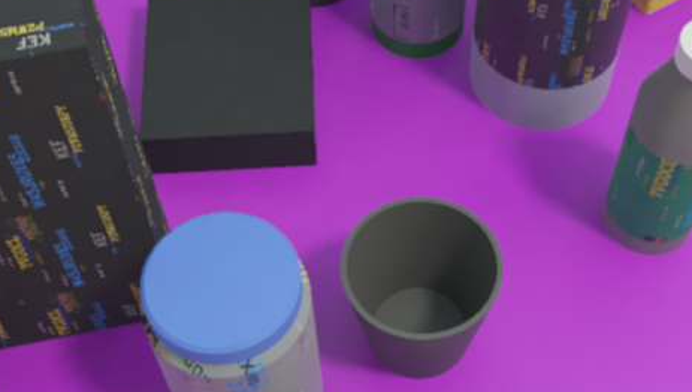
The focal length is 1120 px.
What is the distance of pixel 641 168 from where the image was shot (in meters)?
0.58

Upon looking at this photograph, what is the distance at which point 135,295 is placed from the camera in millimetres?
600

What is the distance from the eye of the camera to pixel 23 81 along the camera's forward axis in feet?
1.46

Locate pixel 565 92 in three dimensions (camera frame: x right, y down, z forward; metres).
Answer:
(0.129, -0.061, 0.658)

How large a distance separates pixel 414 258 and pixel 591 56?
0.15 metres

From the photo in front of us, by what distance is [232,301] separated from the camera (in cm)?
47.8

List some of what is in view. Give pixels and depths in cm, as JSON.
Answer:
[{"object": "bottle", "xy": [676, 139], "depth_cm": 54.9}, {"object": "box", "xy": [229, 77], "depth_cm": 67.2}, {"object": "cup", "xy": [420, 282], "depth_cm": 62.4}]

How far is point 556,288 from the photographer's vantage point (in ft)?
2.07

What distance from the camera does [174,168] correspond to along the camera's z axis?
67.5cm

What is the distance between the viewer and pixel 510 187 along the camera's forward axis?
2.188 feet

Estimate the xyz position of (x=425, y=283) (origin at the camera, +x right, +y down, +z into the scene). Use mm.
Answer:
(44, 49, 624)

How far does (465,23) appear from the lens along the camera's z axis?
29.02 inches
